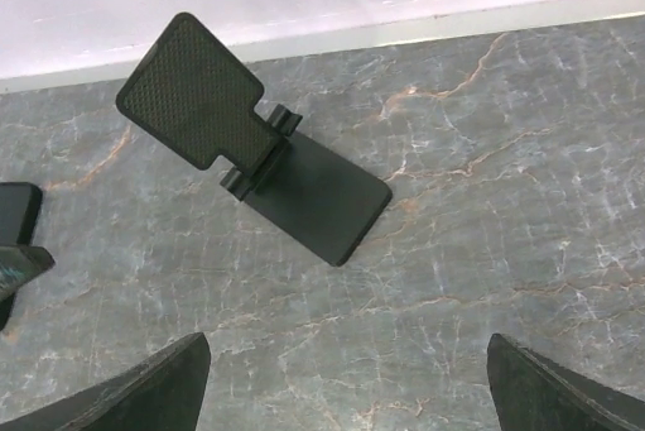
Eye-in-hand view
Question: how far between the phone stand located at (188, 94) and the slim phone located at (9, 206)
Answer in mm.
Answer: ~311 mm

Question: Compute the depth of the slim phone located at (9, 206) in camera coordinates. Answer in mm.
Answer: About 486 mm from the camera.

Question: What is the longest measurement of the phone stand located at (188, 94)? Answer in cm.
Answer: It's about 17.3 cm long.

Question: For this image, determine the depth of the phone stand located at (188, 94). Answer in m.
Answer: Around 0.295 m.

